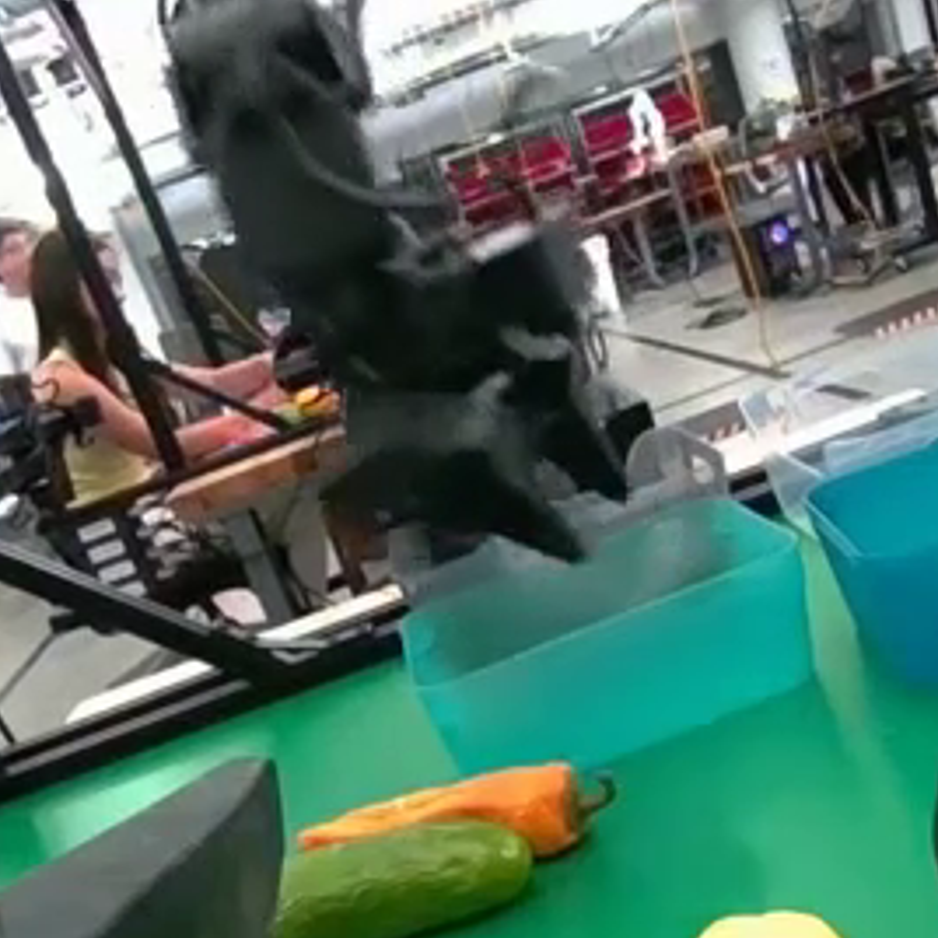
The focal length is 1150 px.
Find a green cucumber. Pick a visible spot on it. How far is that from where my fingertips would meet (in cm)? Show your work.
Where the fingertips would meet: at (597, 827), depth ≈ 10.9 cm
Green cucumber: at (372, 890), depth ≈ 45.4 cm
Forward = object depth - fingertip depth = 45.4 - 10.9 = 34.5 cm
Right of the fingertips ≈ -5.5 cm
Down from the fingertips ≈ 8.4 cm
Total distance = √(forward² + right² + down²) = √(34.5² + (-5.5)² + 8.4²) = 35.9 cm
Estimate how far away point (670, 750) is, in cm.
56.6
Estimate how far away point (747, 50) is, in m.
4.644
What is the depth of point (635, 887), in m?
0.471
